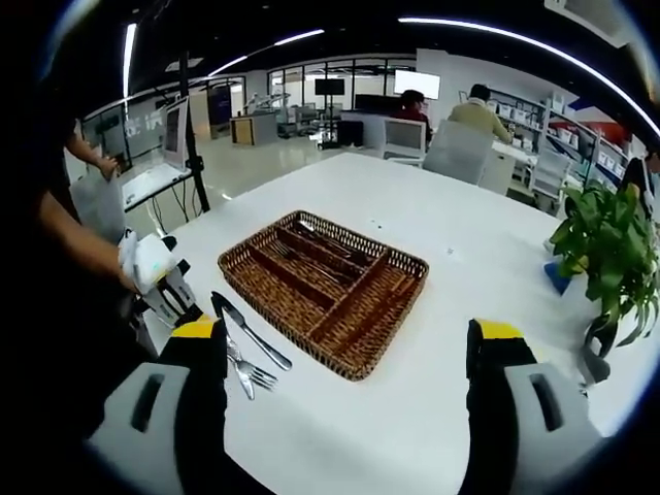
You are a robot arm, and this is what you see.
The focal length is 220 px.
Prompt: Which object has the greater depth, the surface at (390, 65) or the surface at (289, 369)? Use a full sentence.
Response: Of the surface at (390, 65) and the surface at (289, 369), the camera is farther from the surface at (390, 65).

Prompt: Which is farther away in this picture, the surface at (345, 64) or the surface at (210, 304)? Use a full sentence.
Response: In this photo, of the surface at (345, 64) and the surface at (210, 304), the more distant one is the surface at (345, 64).

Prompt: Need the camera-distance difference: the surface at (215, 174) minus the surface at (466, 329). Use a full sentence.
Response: The surface at (215, 174) is more remote from the camera than the surface at (466, 329) by 2725 millimetres.

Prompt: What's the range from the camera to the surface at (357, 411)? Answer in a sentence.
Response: The distance between the camera and the surface at (357, 411) comes out to 222 millimetres.

